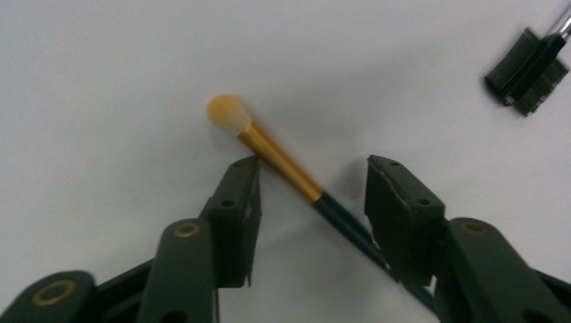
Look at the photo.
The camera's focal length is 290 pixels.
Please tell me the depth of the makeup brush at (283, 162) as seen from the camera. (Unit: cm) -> 10.2
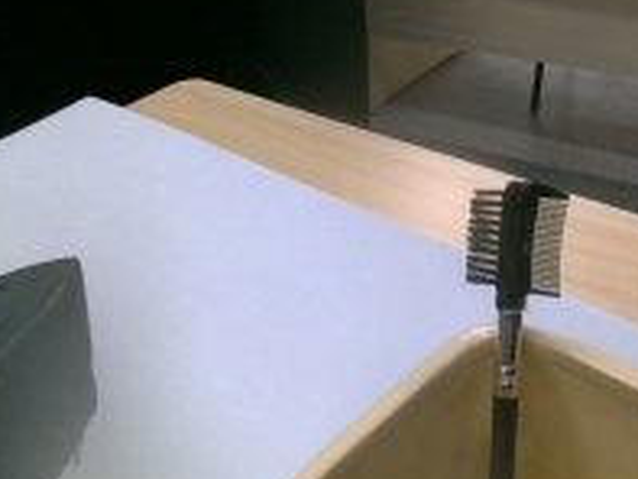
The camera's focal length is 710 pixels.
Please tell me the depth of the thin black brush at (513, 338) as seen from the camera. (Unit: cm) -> 16.0
